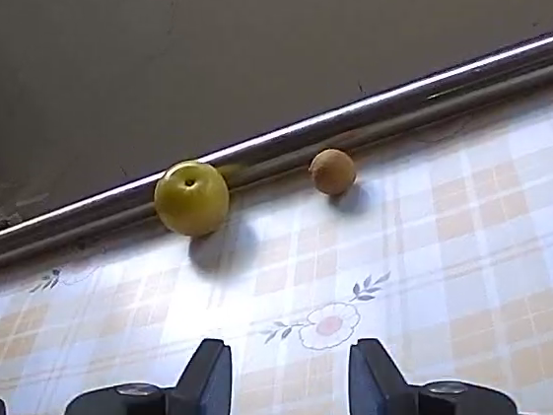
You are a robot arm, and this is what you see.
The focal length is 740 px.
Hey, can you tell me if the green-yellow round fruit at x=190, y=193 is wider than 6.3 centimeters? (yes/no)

No

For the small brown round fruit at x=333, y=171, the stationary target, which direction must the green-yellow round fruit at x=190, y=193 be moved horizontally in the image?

Right

